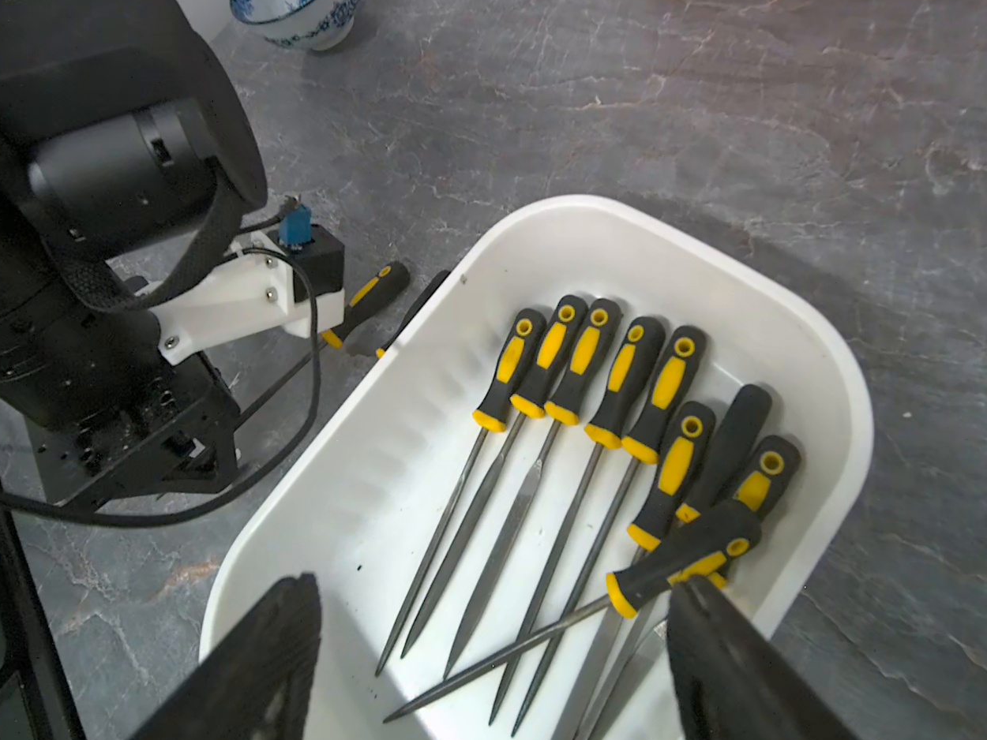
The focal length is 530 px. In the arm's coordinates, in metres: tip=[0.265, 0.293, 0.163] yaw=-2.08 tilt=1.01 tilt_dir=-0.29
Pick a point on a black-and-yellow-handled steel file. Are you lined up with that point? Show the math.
Black-and-yellow-handled steel file: pixel (683, 353)
Where the gripper would land if lowered vertically: (613, 612)
Offset right in the image: about 0.043 m
Offset up in the image: about 0.097 m
Image right, in the arm's axes = (cos(yaw), sin(yaw)) = (cos(-2.08), sin(-2.08)) = (-0.487, -0.873)
Image up, in the arm's axes = (-sin(yaw), cos(yaw)) = (0.873, -0.487)
Move = offset right * image right + offset up * image up = 0.043 * (-0.487, -0.873) + 0.097 * (0.873, -0.487) = (0.064, -0.085) m
New position = tip + move = (0.265, 0.293) + (0.064, -0.085) = (0.329, 0.208) m
Length of the move = sqrt(0.064^2 + (-0.085)^2) = 0.106 m
Lined up (within 0.02 m)? 0.106 >= 0.02, so no
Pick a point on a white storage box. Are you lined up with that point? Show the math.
White storage box: pixel (346, 521)
Where the gripper would land if lowered vertically: (613, 612)
Offset right in the image: about -0.118 m
Offset up in the image: about 0.034 m
Image right, in the arm's axes = (cos(yaw), sin(yaw)) = (cos(-2.08), sin(-2.08)) = (-0.487, -0.873)
Image up, in the arm's axes = (-sin(yaw), cos(yaw)) = (0.873, -0.487)
Move = offset right * image right + offset up * image up = -0.118 * (-0.487, -0.873) + 0.034 * (0.873, -0.487) = (0.087, 0.086) m
New position = tip + move = (0.265, 0.293) + (0.087, 0.086) = (0.352, 0.379) m
Length of the move = sqrt(0.087^2 + 0.086^2) = 0.122 m
Lined up (within 0.02 m)? 0.122 >= 0.02, so no
